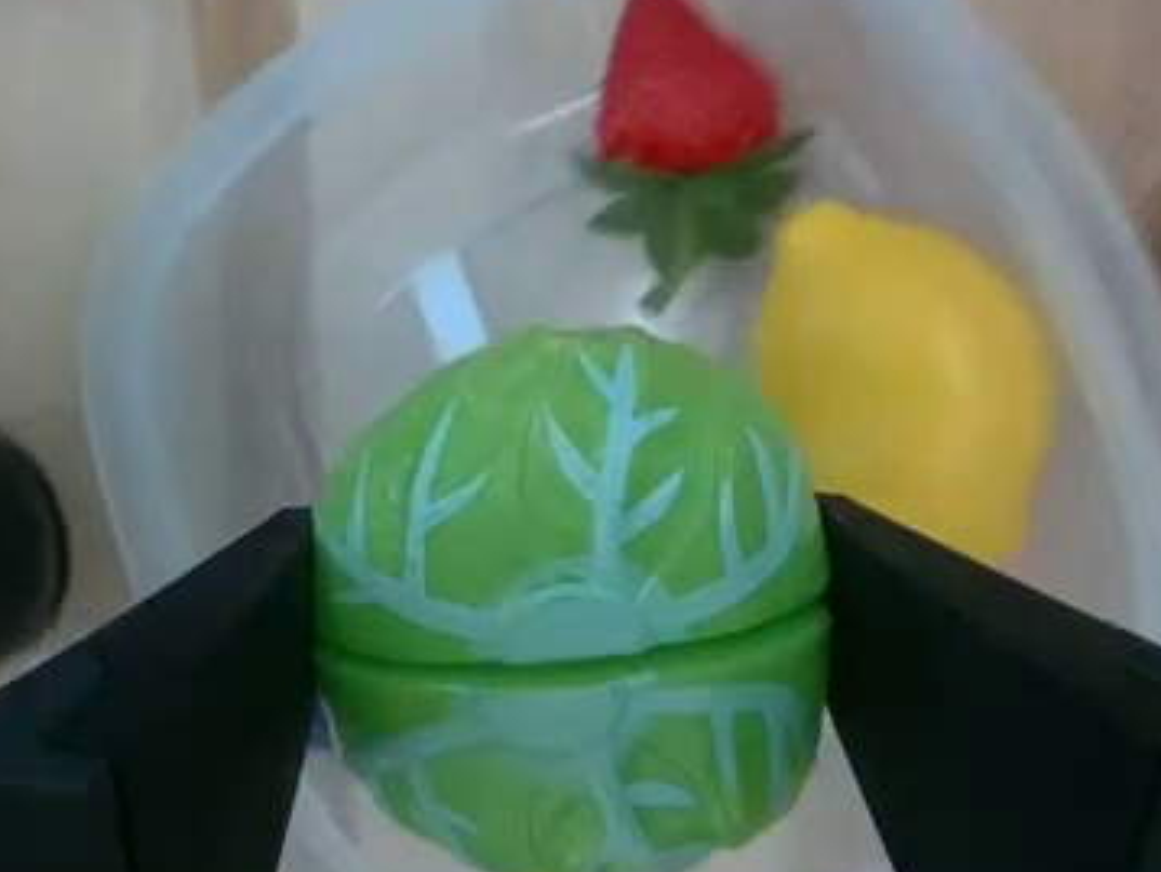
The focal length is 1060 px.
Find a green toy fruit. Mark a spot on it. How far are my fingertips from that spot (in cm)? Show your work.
Where the fingertips would meet: at (559, 550), depth ≈ 11.0 cm
Green toy fruit: at (569, 572), depth ≈ 8.3 cm
Forward = object depth - fingertip depth = 8.3 - 11.0 = -2.7 cm
Right of the fingertips ≈ -0.2 cm
Down from the fingertips ≈ -0.3 cm
Total distance = √(forward² + right² + down²) = √((-2.7)² + (-0.2)² + (-0.3)²) = 2.7 cm
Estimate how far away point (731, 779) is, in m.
0.086
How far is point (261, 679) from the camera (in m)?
0.081
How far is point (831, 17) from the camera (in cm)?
16.4
